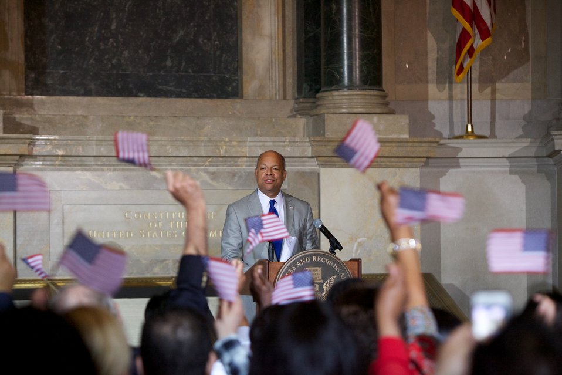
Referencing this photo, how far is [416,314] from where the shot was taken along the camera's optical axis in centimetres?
537

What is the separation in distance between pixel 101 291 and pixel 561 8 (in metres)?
15.8

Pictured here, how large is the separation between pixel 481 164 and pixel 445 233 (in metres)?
0.89

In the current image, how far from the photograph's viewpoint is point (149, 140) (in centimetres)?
1812

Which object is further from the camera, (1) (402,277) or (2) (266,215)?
(2) (266,215)

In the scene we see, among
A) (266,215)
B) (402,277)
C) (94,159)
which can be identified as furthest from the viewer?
(94,159)

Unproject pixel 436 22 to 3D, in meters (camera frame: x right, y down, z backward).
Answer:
(1.85, -1.98, -21.00)

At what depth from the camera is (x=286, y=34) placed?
69.3ft

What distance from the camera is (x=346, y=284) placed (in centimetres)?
610

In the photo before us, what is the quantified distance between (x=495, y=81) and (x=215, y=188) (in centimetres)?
436

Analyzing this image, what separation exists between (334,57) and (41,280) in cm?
432

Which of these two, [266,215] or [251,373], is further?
[266,215]

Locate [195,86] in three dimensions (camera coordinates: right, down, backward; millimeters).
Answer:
(-1029, -1208, -21031)

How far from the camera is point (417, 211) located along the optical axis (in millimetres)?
6172

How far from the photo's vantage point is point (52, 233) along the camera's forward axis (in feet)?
58.4

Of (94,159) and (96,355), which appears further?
(94,159)

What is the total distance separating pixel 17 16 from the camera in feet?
65.2

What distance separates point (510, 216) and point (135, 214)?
14.3 feet

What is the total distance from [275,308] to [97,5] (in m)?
15.3

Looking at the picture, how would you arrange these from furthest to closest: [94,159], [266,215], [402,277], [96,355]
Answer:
1. [94,159]
2. [266,215]
3. [402,277]
4. [96,355]

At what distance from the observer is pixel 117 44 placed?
2066 centimetres

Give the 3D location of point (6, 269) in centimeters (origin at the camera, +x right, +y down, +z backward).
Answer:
(-90, 27, -574)

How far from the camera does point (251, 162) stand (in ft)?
61.2
